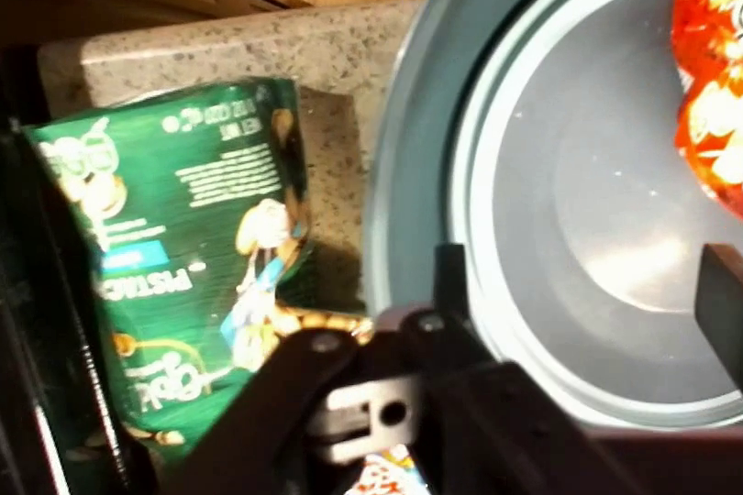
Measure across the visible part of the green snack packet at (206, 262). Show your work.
Actual span ~ 8.9 cm
Endpoints: (97, 297), (308, 230)
Span in pixels = sqrt((308 - 97)**2 + (297 - 230)**2) = 221 px
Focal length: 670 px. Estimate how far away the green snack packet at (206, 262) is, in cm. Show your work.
Distance from the camera = focal length * actual span / span in pixels = 670 * 8.9 / 221 = 27.0 cm
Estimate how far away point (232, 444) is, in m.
0.091
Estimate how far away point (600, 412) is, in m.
0.275
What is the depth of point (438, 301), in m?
0.136
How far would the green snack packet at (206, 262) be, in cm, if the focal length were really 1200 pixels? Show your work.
Distance from the camera = focal length * actual span / span in pixels = 1200 * 8.9 / 221 = 48.3 cm
